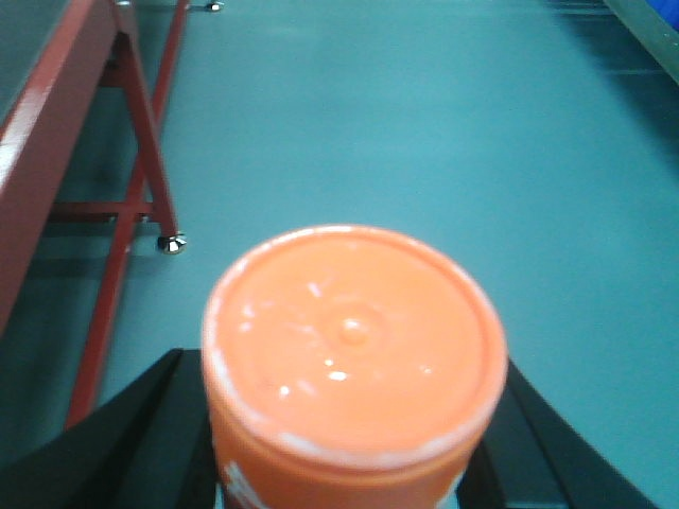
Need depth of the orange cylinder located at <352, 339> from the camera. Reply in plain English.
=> About 0.10 m from the camera.
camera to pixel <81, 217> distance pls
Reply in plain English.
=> Around 1.30 m.
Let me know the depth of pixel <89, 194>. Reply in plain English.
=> Around 1.52 m.
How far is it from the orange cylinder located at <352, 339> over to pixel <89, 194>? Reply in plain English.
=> Roughly 1.58 m.
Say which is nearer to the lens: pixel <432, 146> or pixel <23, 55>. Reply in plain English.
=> Closer: pixel <23, 55>
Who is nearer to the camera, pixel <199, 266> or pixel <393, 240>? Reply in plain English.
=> Pixel <393, 240> is in front.
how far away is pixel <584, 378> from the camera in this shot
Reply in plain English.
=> The camera is 1.30 m from pixel <584, 378>.
